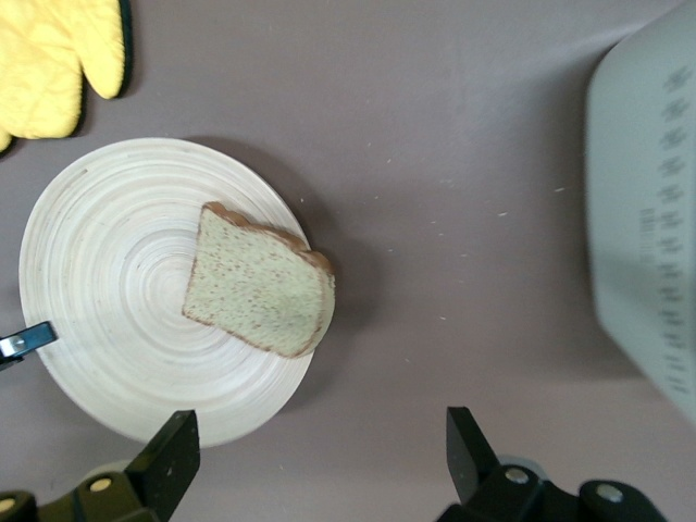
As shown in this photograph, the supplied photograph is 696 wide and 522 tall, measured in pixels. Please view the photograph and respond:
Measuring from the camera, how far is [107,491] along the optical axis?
101 mm

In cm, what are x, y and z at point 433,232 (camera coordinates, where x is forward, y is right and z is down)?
(37.7, 7.4, -2.7)

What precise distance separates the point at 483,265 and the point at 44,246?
43.6 centimetres

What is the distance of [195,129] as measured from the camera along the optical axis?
15.91 inches

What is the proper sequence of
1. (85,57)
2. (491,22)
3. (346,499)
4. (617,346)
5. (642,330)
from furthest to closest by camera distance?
(346,499) > (85,57) > (617,346) > (491,22) > (642,330)

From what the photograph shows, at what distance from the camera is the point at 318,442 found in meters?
0.459

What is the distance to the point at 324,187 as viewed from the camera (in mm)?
390

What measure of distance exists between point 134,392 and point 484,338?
38.0cm

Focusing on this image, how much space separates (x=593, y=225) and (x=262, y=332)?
0.973ft

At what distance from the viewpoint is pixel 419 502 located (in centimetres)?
45.0

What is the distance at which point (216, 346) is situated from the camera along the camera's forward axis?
1.448 ft

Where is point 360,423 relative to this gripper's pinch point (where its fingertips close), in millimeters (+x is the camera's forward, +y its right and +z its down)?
(278, 21, 110)

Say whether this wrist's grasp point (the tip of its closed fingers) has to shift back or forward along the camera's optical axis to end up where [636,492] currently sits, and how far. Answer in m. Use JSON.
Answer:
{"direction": "back", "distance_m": 0.069}

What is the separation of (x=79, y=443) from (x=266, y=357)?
323 mm

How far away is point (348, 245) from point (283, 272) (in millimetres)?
69

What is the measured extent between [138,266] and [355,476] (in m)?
0.324

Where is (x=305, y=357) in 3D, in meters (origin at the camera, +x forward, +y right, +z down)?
(0.400, -0.043, 0.090)

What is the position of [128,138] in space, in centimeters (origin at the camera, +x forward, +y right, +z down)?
(42.2, -22.4, -12.5)

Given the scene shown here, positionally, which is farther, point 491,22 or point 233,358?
point 233,358

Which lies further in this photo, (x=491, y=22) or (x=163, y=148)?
(x=163, y=148)

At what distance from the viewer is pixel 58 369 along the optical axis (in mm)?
467

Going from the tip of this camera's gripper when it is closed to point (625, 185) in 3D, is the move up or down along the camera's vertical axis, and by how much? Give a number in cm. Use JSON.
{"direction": "up", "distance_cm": 10.8}

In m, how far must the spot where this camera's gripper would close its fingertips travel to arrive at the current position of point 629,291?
0.226

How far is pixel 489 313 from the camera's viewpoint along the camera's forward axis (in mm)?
384

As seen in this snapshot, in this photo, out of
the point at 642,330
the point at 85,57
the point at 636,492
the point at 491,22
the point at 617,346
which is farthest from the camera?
the point at 85,57

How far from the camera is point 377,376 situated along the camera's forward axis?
424 millimetres

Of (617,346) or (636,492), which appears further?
(617,346)
